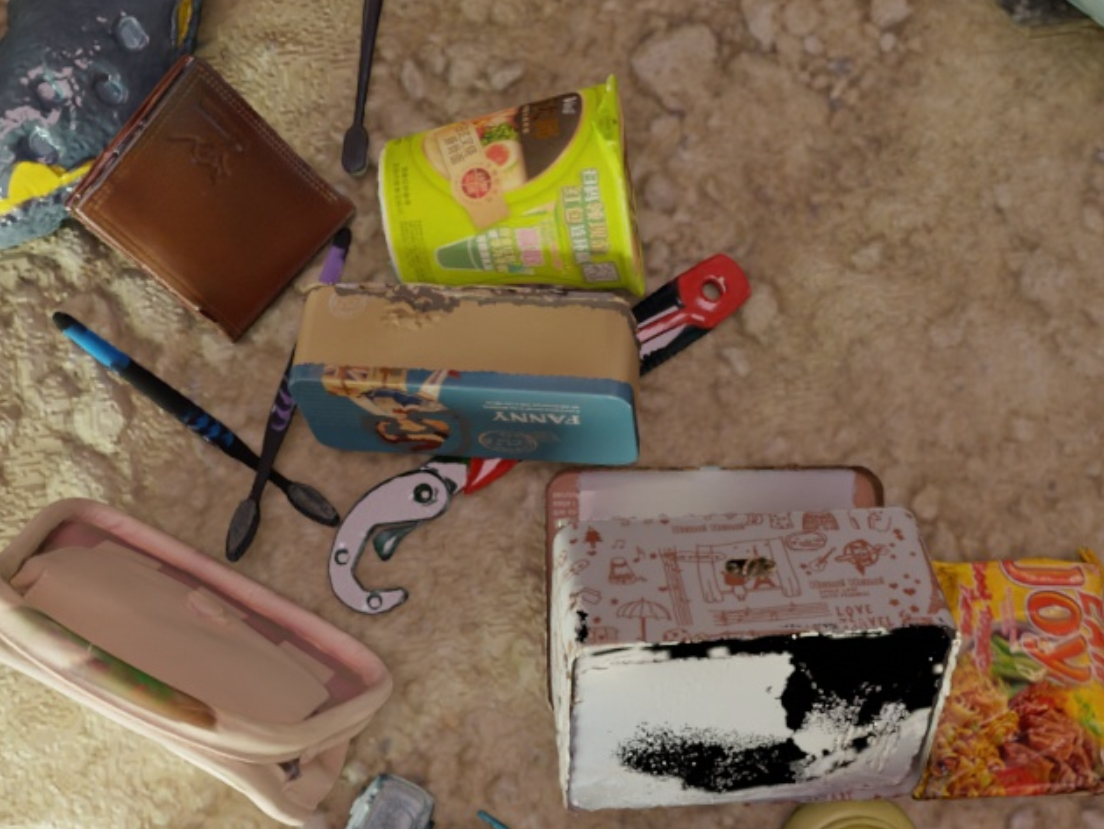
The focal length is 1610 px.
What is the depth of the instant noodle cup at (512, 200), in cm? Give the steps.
Edges: (378, 192), (632, 192)
Actual size ≈ 12.9 cm
Size in pixels = 632 - 378 = 254 px
Distance from the camera = focal length × actual size / size in pixels = 1610 × 12.9 / 254 = 81.8 cm
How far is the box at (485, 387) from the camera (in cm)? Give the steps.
Edges: (291, 361), (637, 382)
Actual size ≈ 17.2 cm
Size in pixels = √((637 - 291)² + (382 - 361)²) = 347 px
Distance from the camera = focal length × actual size / size in pixels = 1610 × 17.2 / 347 = 79.8 cm
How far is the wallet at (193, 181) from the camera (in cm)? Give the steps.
Edges: (125, 125), (292, 280)
Actual size ≈ 11.6 cm
Size in pixels = √((292 - 125)² + (280 - 125)²) = 228 px
Distance from the camera = focal length × actual size / size in pixels = 1610 × 11.6 / 228 = 81.9 cm
